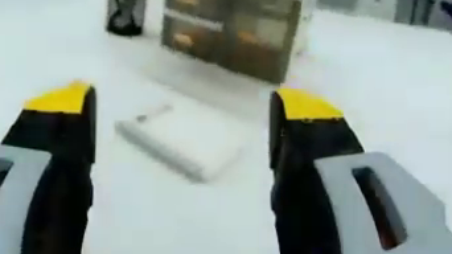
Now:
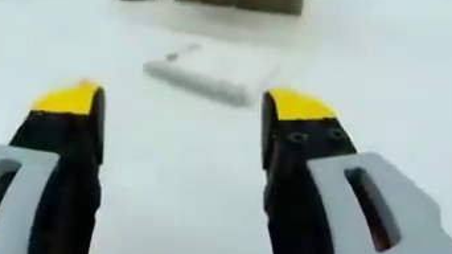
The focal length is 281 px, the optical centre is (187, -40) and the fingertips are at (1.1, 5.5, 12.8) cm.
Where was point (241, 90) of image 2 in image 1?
[203, 168]
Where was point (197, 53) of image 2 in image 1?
[168, 116]
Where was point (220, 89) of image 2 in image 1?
[184, 162]
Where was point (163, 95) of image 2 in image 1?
[129, 159]
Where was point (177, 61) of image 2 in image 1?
[146, 123]
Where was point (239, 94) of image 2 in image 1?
[203, 171]
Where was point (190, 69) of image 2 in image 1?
[157, 136]
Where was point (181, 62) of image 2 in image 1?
[150, 126]
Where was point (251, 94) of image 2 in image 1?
[213, 173]
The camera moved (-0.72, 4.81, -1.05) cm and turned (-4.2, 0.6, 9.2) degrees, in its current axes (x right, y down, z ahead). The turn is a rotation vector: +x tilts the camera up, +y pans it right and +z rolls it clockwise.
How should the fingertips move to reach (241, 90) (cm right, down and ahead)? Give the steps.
Match in image 1: (203, 168)
Lens distortion: too large to triangulate
Estimated depth ≈ 20.7 cm
Right of the camera ≈ 4.3 cm
Down from the camera ≈ 10.6 cm
From the fingertips = (right, down, depth) - fingertips = (4.3, 10.6, 20.7) - (1.1, 5.5, 12.8) = (3.2, 5.1, 7.9) cm
Would closing now pinch that exact spot? no
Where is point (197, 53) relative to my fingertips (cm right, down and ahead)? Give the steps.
Match in image 1: (168, 116)
Lens distortion: too large to triangulate
Estimated depth ≈ 27.9 cm
Right of the camera ≈ 1.0 cm
Down from the camera ≈ 9.6 cm
From the fingertips = (right, down, depth) - fingertips = (1.0, 9.6, 27.9) - (1.1, 5.5, 12.8) = (-0.1, 4.1, 15.1) cm
Would closing now pinch that exact spot? no
